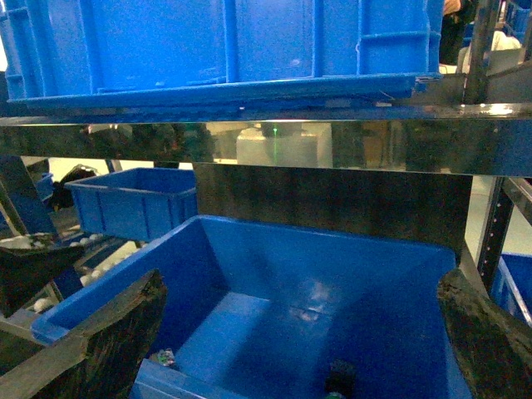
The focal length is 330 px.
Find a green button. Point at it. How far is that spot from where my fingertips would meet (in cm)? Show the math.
Where the fingertips would meet: at (301, 279), depth ≈ 10.1 cm
Green button: at (339, 376), depth ≈ 45.5 cm
Forward = object depth − fingertip depth = 45.5 − 10.1 = 35.4 cm
Right of the fingertips ≈ 8.5 cm
Down from the fingertips ≈ 21.4 cm
Distance = √(forward² + right² + down²) = √(35.4² + 8.5² + 21.4²) = 42.2 cm
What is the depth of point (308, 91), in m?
0.244
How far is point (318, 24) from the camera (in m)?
0.213
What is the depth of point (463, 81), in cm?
80.3
